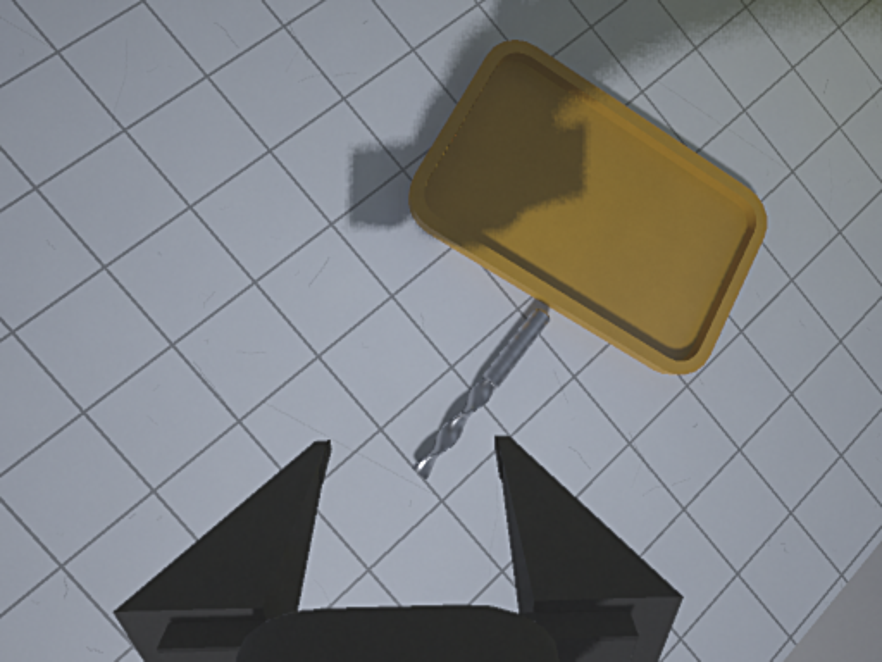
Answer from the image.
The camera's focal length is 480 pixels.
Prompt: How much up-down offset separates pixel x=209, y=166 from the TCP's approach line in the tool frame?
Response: 6 cm up

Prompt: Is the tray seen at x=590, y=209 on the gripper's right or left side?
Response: right

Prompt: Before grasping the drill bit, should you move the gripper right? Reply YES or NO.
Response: YES

